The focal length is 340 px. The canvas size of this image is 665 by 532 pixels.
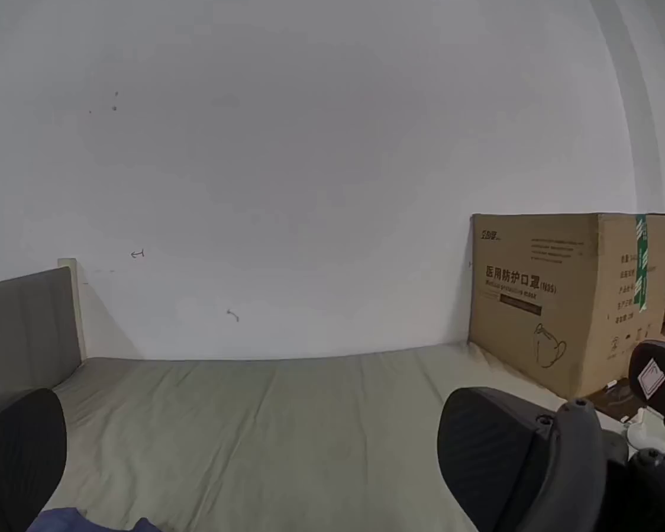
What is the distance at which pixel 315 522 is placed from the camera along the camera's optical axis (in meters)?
0.449

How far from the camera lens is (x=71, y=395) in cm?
71.8

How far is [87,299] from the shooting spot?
0.993m

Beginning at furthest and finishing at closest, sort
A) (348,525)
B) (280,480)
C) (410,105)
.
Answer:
(410,105) → (280,480) → (348,525)

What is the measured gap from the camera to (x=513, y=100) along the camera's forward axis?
1.231 m

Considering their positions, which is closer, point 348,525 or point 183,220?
point 348,525

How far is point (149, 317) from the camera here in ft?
3.459

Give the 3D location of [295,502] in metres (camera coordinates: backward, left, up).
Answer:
(-0.494, 0.039, -0.408)

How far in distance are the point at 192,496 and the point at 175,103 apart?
3.755 ft

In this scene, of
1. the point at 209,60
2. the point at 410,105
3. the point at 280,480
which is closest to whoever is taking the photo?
the point at 280,480

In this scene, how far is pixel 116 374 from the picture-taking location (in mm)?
905

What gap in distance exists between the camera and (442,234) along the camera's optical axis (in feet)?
4.086

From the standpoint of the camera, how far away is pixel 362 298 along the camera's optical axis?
1.208 metres

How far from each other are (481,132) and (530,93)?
1.245ft

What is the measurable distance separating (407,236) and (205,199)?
72.3 cm

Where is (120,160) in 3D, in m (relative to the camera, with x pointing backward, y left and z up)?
(-0.960, 0.722, 0.363)

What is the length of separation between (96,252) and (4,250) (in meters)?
0.462

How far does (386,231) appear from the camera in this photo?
1.197m

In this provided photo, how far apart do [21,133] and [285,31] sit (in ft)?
3.678

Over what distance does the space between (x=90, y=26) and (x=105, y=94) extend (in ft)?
1.125

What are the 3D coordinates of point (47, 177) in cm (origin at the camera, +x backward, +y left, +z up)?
(-89.5, 103.3, 31.7)

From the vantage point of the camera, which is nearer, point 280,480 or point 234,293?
point 280,480

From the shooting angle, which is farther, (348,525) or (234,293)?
(234,293)
